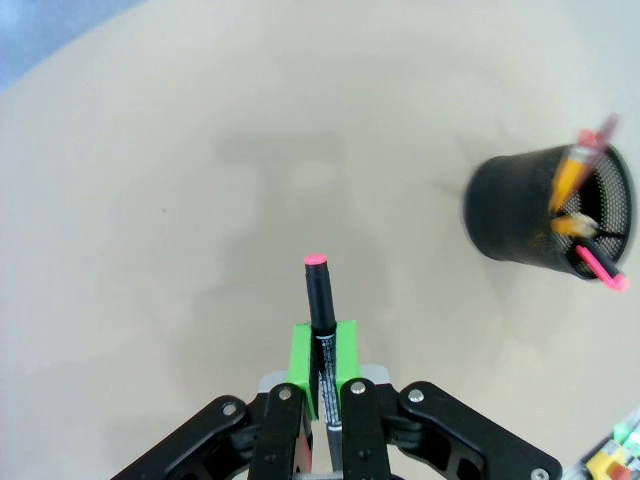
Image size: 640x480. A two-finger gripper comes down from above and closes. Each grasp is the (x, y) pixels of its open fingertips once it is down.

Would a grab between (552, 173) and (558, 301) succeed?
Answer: No

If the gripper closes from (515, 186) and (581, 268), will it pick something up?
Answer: No

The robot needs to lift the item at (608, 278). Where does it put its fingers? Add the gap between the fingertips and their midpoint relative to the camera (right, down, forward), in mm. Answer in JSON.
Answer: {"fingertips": [[514, 280], [605, 230]], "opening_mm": 85, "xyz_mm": [144, 4, 181]}

